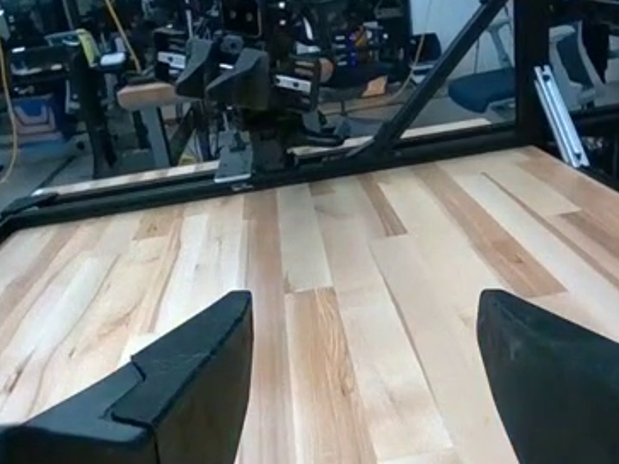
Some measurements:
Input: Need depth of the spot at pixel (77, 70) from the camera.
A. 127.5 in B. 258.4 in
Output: A. 127.5 in
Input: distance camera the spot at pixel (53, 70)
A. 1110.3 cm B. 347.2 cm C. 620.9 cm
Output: B. 347.2 cm
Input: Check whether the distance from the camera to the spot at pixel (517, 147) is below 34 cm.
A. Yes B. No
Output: B. No
